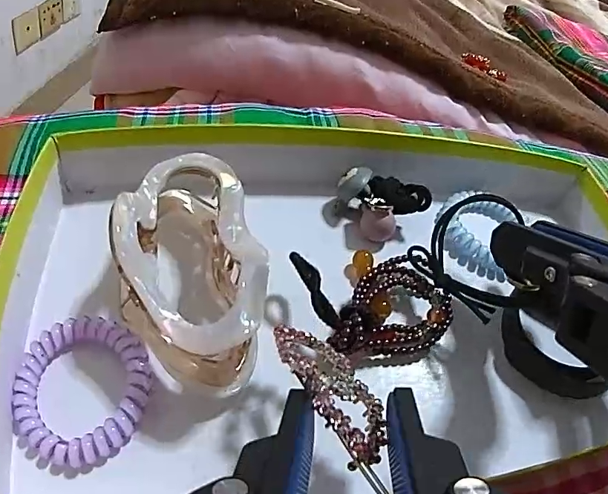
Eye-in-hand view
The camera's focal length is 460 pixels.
depth of the surface at [66, 29]: 98 cm.
depth of the surface at [138, 489]: 12 cm.
depth of the surface at [186, 129]: 19 cm.
depth of the surface at [591, 108]: 44 cm.
depth of the surface at [27, 248]: 15 cm.
depth of the surface at [21, 410]: 13 cm.
the surface at [166, 224] z-depth: 18 cm.
the surface at [138, 489] to the surface at [66, 29] dist: 122 cm.
